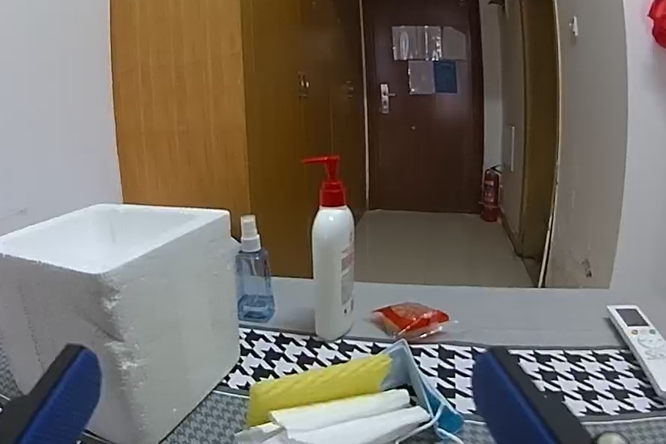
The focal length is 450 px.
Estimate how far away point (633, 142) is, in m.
1.038
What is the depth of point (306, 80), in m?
2.210
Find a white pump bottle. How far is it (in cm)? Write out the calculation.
Location: (331, 259)
Opposite edges: (326, 155), (339, 338)
Apparent span = √((339 - 326)² + (338 - 155)²) = 183 px
Real span ≈ 20.0 cm
Distance = focal length · real span / apparent span = 450 · 20.0 / 183 = 49.2 cm
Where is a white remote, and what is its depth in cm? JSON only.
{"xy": [650, 356], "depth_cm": 33.0}
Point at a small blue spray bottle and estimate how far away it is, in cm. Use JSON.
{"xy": [252, 272], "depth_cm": 53.5}
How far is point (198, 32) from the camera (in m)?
1.518
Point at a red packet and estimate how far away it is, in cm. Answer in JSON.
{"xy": [409, 317], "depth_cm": 47.9}
